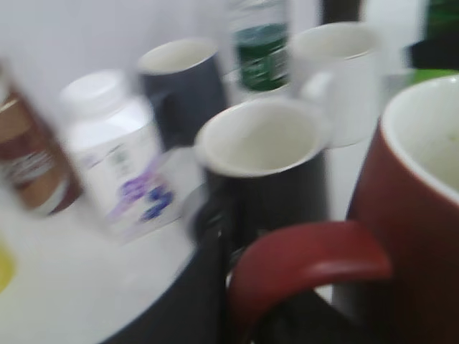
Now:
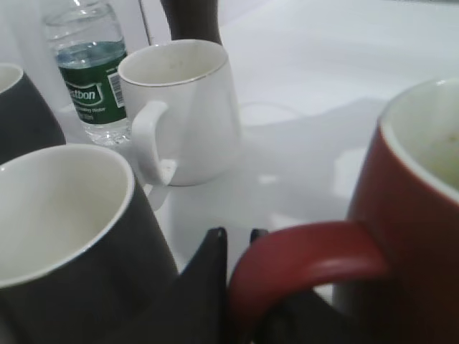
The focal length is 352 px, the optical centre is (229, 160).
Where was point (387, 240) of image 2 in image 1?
on the gripper
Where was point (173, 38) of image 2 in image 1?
[321, 20]
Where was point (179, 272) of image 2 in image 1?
[331, 208]
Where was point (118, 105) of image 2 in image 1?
[276, 77]
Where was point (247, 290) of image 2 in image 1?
on the gripper
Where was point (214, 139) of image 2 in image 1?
[362, 108]
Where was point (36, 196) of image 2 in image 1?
[245, 136]
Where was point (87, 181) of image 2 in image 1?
[279, 129]
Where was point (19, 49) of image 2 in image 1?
[195, 29]
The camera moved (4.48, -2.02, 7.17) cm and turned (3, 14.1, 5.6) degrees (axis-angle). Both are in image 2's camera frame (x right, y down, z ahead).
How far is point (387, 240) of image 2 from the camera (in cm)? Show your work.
In image 1: it moves with the camera, so can't triangulate
Depth ≈ 6.8 cm
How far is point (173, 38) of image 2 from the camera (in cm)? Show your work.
In image 1: (321, 20)
Lens distortion: small
With the camera's turn undone = (321, 20) rotated by (-3, -14.1, -5.6) degrees = (219, 41)
Parallax in x = 219 - 173 = 46 px
Pixels from centre = 219 - 229 = -10 px
Depth = (focal length * move right - pixels from centre * move ahead) / parallax = (352 * 4.48 - (-10) * 7.17) / 46 = (1576.96 - (-71.7)) / 46 = 1648.66 / 46 = 35.8 cm
